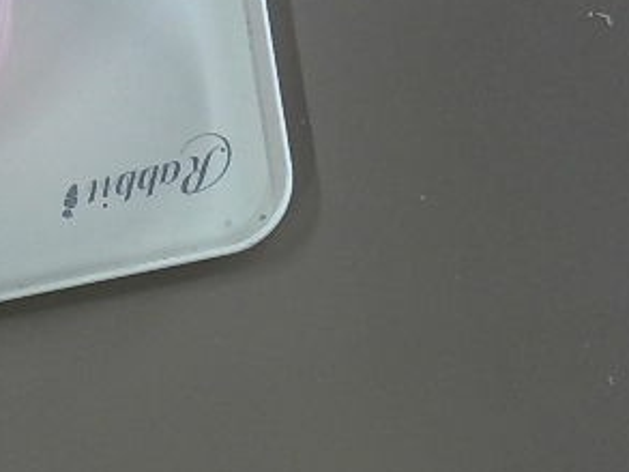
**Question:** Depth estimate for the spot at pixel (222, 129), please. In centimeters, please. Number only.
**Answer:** 47.3

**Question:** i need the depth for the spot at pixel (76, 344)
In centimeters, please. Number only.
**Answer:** 46.6

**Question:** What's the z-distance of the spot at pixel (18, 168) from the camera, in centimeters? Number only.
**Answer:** 48.9

